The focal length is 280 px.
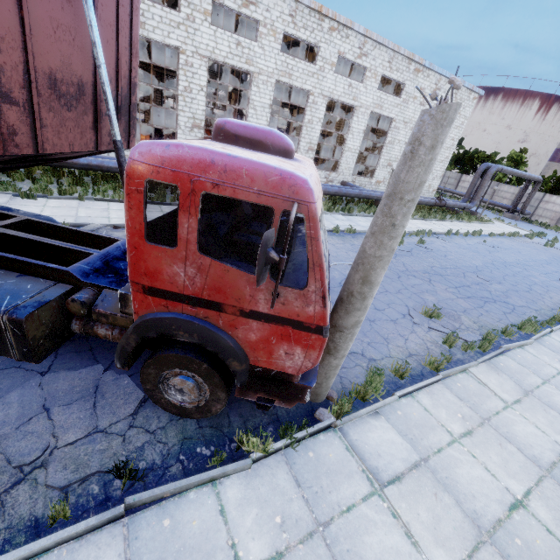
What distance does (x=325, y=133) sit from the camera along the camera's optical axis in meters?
33.5

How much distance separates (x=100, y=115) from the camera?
4238mm

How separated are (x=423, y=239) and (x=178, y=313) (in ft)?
57.1

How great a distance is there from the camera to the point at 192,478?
11.3ft

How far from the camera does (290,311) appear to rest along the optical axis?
3.02m

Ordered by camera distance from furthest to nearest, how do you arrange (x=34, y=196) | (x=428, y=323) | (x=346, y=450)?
(x=34, y=196) → (x=428, y=323) → (x=346, y=450)

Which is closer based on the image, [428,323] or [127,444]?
[127,444]

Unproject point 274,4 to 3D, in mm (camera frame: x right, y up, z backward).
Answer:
(-336, 16278, -16562)

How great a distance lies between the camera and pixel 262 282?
2.49 metres

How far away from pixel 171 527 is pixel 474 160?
5810 cm

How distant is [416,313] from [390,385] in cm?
361

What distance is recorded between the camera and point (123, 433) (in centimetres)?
387

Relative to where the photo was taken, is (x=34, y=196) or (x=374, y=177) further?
(x=374, y=177)

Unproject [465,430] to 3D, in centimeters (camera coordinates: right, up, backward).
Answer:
(335, -273, -506)

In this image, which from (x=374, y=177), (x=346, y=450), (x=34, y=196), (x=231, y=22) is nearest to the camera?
(x=346, y=450)

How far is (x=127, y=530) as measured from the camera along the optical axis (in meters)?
3.01

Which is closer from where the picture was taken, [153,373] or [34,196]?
[153,373]

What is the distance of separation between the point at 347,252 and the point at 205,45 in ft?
48.2

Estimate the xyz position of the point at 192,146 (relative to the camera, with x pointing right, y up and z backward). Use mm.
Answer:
(-779, 1193, -2504)

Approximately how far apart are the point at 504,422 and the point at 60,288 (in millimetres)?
8049

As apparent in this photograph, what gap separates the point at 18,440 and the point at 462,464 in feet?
20.8

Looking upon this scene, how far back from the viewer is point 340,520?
11.4 feet

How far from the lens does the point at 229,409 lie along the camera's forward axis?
4.50m
